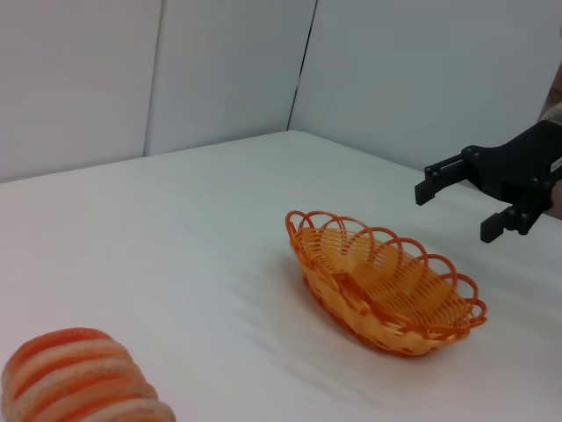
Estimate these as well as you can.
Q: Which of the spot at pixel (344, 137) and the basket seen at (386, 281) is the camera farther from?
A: The spot at pixel (344, 137).
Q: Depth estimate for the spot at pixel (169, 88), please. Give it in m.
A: 0.641 meters.
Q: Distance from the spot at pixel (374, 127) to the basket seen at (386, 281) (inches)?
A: 19.5 inches.
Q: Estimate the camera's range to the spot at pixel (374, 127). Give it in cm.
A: 90.1 centimeters.
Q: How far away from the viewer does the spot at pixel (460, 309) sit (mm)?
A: 401 millimeters.
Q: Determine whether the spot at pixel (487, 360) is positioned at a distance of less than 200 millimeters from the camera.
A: No.
